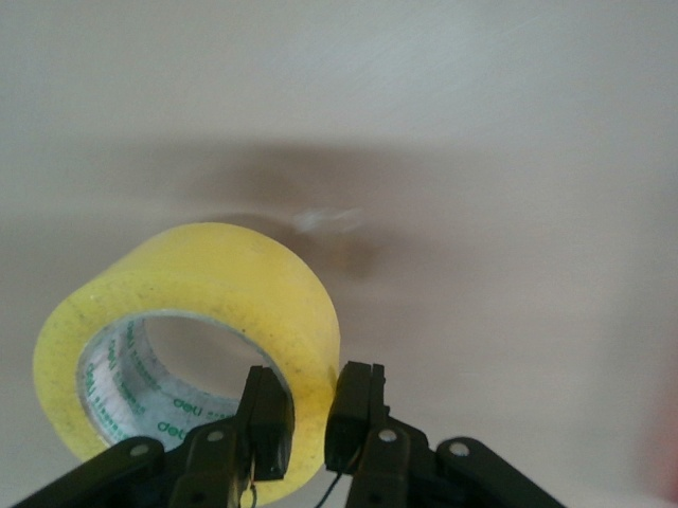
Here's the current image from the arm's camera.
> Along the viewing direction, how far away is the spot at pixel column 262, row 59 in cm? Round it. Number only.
20
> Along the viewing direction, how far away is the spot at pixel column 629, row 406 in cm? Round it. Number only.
26
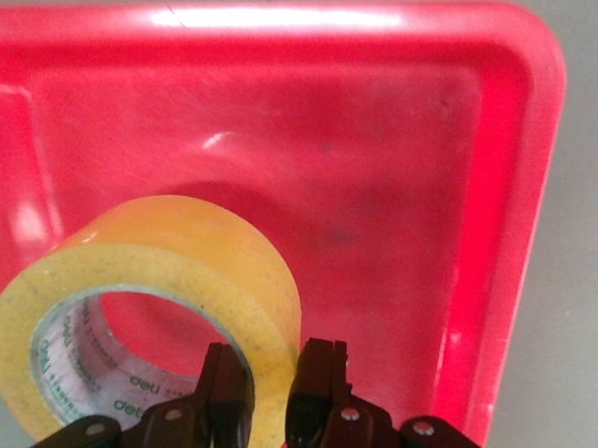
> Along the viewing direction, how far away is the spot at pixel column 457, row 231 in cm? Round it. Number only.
22
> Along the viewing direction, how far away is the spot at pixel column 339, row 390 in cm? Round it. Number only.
12
